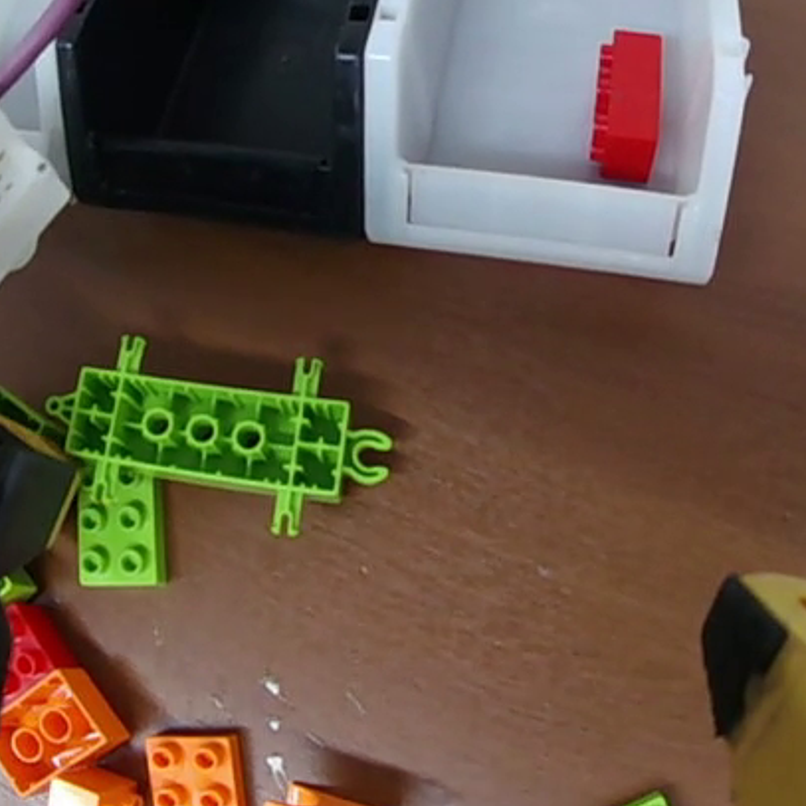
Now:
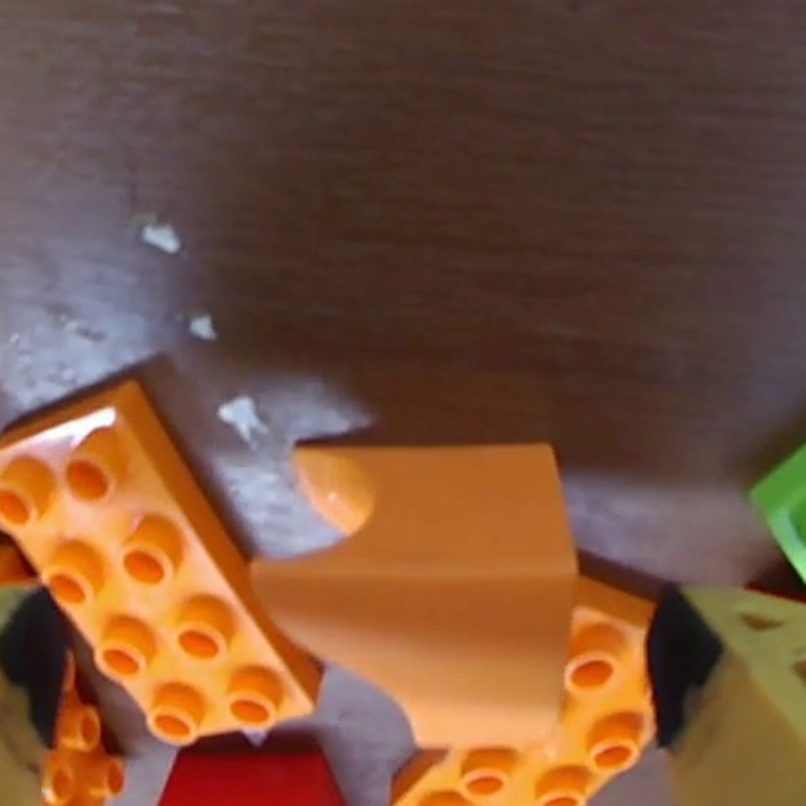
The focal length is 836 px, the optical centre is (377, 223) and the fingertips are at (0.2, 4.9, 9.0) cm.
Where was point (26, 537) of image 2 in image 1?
[155, 775]
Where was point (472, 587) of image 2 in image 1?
out of view
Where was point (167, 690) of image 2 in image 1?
out of view
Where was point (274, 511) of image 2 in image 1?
[271, 802]
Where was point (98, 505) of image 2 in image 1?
[202, 770]
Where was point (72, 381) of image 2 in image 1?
[207, 724]
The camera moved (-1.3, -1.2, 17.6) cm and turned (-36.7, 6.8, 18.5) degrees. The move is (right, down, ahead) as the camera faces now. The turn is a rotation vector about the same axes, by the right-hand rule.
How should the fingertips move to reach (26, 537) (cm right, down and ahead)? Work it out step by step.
In image 1: (155, 775)
Lens distortion: too large to triangulate
Depth ≈ 11.6 cm
Right of the camera ≈ -5.6 cm
Down from the camera ≈ 5.0 cm
Offset = (right, down, depth) − fingertips = (-5.6, 5.0, 11.6) − (0.2, 4.9, 9.0) = (-5.8, 0.1, 2.6) cm
Between the fingers? no
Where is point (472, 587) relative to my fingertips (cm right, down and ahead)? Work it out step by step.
In image 1: out of view, so can't triangulate
Depth ≈ 8.3 cm
Right of the camera ≈ 1.0 cm
Down from the camera ≈ 3.9 cm
Offset = (right, down, depth) − fingertips = (1.0, 3.9, 8.3) − (0.2, 4.9, 9.0) = (0.8, -1.0, -0.7) cm
Between the fingers? maybe
